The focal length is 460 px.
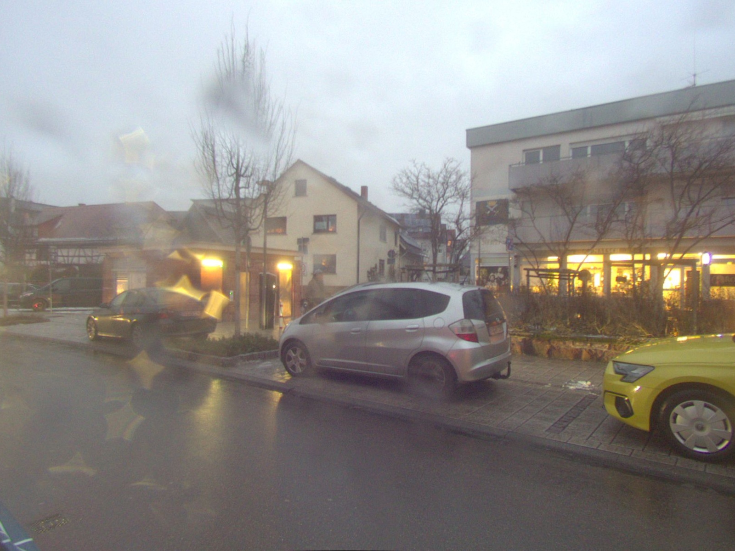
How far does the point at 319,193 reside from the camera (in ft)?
103

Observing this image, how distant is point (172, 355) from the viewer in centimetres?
950

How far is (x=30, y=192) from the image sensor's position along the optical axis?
1804cm

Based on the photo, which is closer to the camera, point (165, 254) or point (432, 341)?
point (432, 341)

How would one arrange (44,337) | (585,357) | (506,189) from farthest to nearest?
(506,189) → (44,337) → (585,357)

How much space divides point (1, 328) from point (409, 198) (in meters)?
15.6

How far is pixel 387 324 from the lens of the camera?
6.35 m

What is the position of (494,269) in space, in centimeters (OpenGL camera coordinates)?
(722, 32, -2644)

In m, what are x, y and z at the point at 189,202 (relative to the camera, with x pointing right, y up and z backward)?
(-21.29, 8.55, -54.22)

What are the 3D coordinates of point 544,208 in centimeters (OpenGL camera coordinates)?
(947, 350, -2500)

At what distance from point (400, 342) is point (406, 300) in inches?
51.0

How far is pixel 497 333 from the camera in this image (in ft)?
20.0

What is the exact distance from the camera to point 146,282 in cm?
1819

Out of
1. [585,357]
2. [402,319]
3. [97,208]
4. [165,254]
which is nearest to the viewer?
[402,319]

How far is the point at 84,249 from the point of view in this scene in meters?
48.1

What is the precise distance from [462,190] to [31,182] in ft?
56.9

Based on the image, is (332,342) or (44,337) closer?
(332,342)

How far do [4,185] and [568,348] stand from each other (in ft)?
67.8

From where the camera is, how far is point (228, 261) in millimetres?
17927

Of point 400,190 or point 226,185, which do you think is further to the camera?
point 400,190

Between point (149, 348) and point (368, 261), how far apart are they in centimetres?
2305

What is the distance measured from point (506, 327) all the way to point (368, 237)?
26.8 m

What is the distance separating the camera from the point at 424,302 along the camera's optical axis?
754 cm
